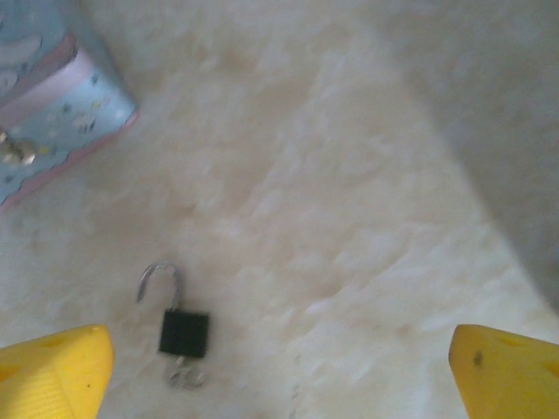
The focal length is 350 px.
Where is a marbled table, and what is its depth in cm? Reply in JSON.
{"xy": [367, 219], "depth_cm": 22.8}
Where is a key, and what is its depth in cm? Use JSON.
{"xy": [185, 378], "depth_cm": 22.2}
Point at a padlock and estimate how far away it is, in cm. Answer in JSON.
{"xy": [184, 332], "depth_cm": 22.2}
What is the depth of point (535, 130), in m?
0.223
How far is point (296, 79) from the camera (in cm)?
27.0
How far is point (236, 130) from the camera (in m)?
0.268
